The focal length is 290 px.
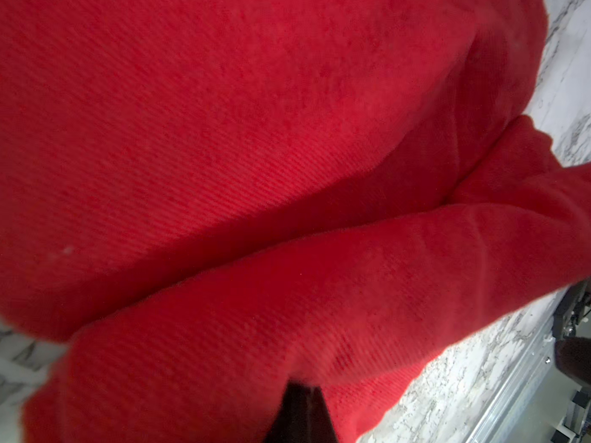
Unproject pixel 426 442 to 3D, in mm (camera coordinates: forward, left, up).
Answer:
(239, -112, -177)

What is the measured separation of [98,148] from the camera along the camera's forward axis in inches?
2.41

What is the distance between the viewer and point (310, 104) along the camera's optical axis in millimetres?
80

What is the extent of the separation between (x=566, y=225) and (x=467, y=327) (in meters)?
0.06

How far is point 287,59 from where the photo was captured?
75 millimetres

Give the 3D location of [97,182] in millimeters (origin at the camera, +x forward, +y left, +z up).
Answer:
(62, 43, 8)

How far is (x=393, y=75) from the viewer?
92 mm

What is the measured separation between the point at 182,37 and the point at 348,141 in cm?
5.1

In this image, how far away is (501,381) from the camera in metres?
0.32

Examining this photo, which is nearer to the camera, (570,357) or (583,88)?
(570,357)

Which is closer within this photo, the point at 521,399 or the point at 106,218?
the point at 106,218

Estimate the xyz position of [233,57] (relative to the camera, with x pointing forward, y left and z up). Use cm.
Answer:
(6.9, 1.5, 3.7)

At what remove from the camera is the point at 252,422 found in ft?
0.20

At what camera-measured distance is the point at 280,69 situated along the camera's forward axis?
75 millimetres

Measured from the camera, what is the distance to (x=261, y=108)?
0.243 feet

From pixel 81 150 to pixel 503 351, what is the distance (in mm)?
375

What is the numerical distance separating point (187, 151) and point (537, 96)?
0.23 m

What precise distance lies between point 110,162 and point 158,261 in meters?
0.03

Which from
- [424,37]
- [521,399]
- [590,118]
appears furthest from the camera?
[521,399]

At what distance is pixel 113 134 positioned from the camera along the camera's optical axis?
62 mm

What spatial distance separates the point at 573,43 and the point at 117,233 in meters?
0.29

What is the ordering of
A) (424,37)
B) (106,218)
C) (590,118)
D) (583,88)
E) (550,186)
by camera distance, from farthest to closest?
(590,118), (583,88), (550,186), (424,37), (106,218)

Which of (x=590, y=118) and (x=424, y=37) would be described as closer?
(x=424, y=37)
